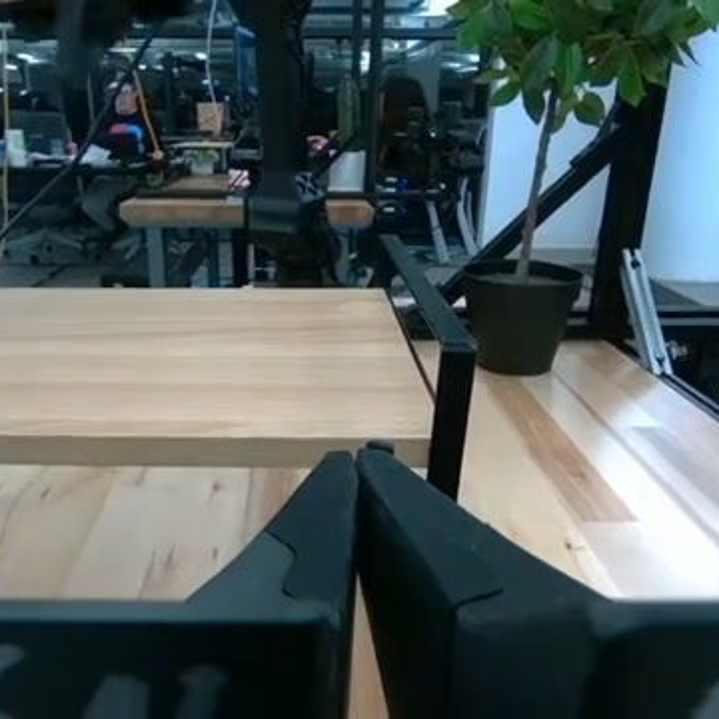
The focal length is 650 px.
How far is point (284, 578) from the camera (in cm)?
6.3
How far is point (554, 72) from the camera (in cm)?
51.6
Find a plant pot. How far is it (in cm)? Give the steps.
Position in the image: (520, 310)
Opposite edges: (523, 282), (523, 374)
Size in the image = 374 - 282 = 92 px
True size ≈ 9.4 cm
Depth = focal length · true size / size in the image = 650 · 9.4 / 92 = 66.4 cm
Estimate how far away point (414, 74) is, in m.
2.993
